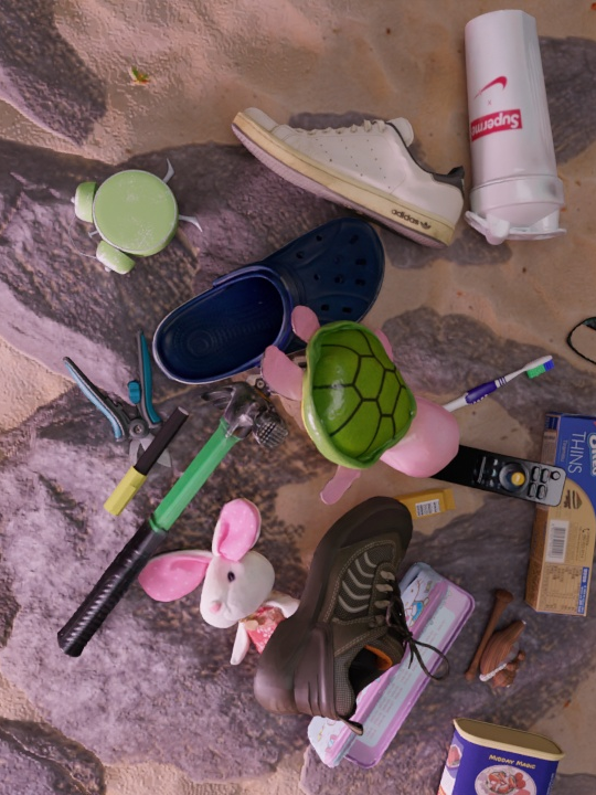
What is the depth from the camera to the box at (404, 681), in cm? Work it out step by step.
Edges: (448, 579), (328, 767)
Actual size across the view: about 22.3 cm
Size in pixels = sqrt((448 - 328)^2 + (767 - 579)^2) = 223 px
Focal length: about 1010 px
Depth = focal length * actual size / size in pixels = 1010 * 22.3 / 223 = 101.0 cm
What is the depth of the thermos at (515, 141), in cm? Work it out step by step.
Edges: (513, 10), (515, 239)
Actual size across the view: about 23.1 cm
Size in pixels = sqrt((515 - 513)^2 + (239 - 10)^2) = 229 px
Depth = focal length * actual size / size in pixels = 1010 * 23.1 / 229 = 101.9 cm
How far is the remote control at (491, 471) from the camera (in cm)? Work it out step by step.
Edges: (446, 464), (563, 492)
Actual size across the view: about 12.2 cm
Size in pixels = sqrt((563 - 446)^2 + (492 - 464)^2) = 120 px
Depth = focal length * actual size / size in pixels = 1010 * 12.2 / 120 = 102.7 cm
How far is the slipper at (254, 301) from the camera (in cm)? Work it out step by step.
Edges: (156, 364), (383, 249)
Actual size across the view: about 24.7 cm
Size in pixels = sqrt((383 - 156)^2 + (364 - 249)^2) = 254 px
Depth = focal length * actual size / size in pixels = 1010 * 24.7 / 254 = 98.2 cm
